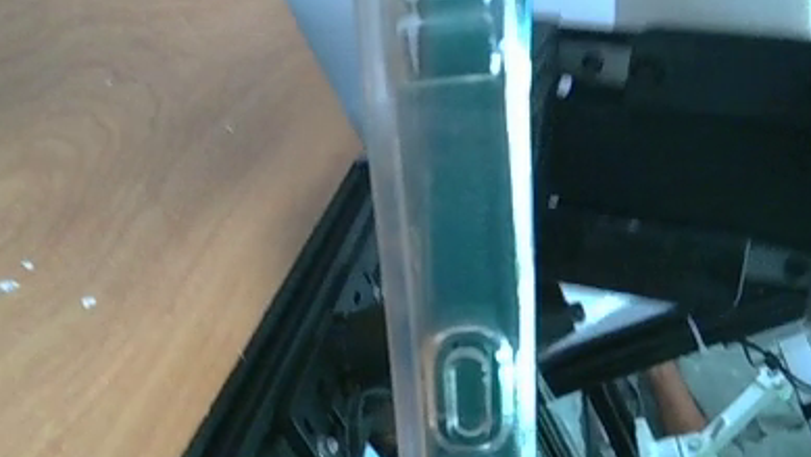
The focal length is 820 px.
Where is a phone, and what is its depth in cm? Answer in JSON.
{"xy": [459, 42], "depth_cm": 5.3}
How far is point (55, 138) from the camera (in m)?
0.363
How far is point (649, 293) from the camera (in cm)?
20.8
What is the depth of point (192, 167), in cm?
46.3
